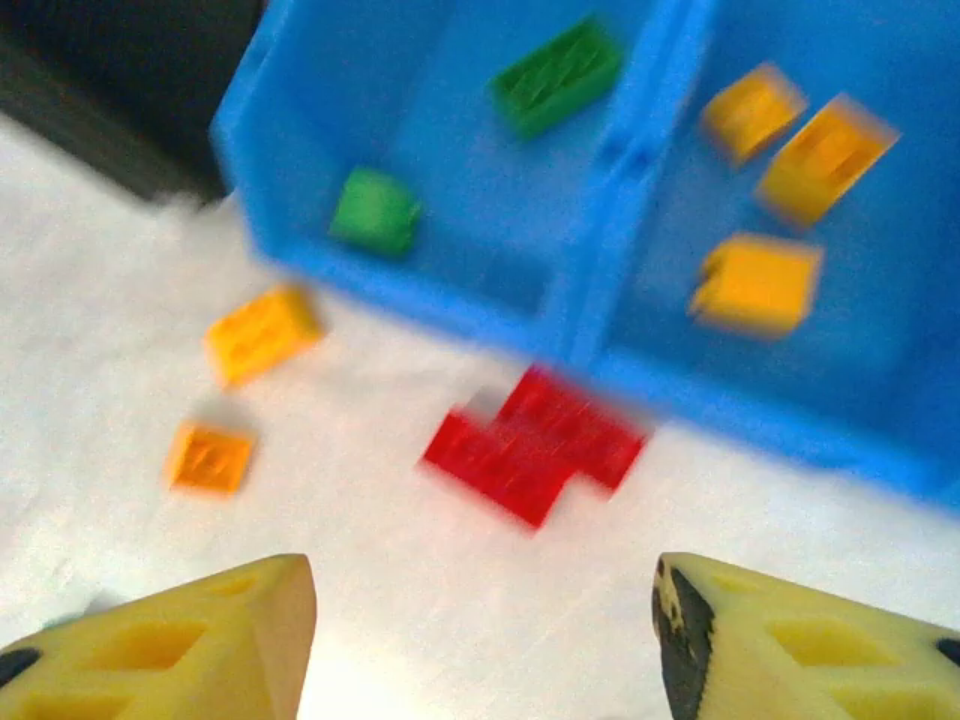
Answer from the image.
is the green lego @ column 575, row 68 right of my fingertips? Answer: yep
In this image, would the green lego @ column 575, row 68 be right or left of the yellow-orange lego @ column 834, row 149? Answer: left
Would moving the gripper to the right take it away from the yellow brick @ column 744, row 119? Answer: nope
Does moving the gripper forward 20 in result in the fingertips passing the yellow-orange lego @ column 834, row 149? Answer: yep
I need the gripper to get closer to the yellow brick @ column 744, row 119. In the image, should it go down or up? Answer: up
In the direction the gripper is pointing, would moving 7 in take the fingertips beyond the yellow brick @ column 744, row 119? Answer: nope
